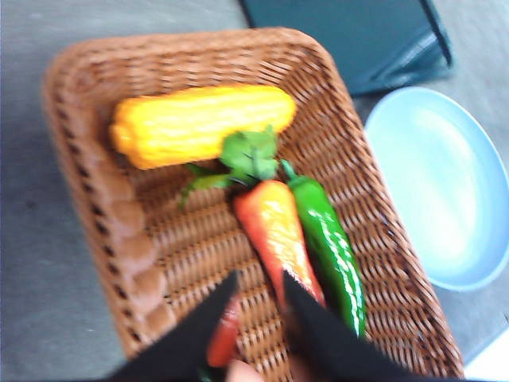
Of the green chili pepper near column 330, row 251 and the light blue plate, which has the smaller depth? The green chili pepper
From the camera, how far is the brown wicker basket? Around 23.3 cm
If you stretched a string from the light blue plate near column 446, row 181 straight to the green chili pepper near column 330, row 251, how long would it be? Around 20.9 cm
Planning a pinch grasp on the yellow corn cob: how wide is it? Around 4.6 cm
